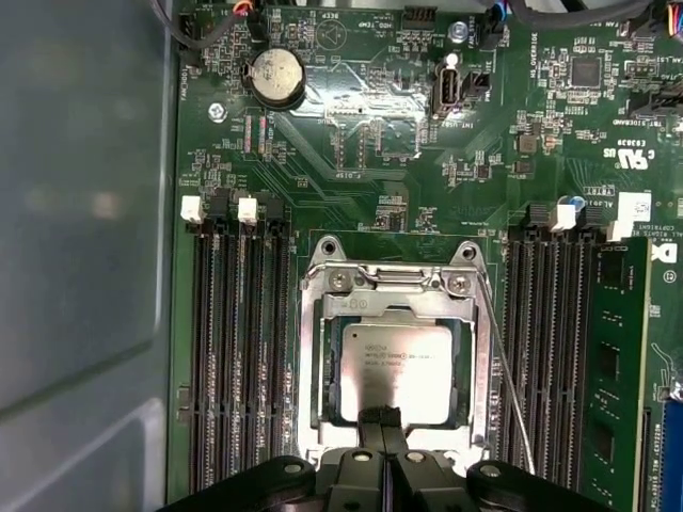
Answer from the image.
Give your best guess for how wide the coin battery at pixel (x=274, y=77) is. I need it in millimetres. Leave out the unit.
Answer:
22
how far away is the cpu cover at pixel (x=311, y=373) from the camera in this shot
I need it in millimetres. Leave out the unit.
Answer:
168
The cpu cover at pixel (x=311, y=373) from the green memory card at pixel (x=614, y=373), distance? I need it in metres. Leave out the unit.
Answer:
0.11
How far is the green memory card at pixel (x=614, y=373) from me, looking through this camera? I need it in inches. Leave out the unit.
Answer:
6
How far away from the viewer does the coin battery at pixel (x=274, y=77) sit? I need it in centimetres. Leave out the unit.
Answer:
16
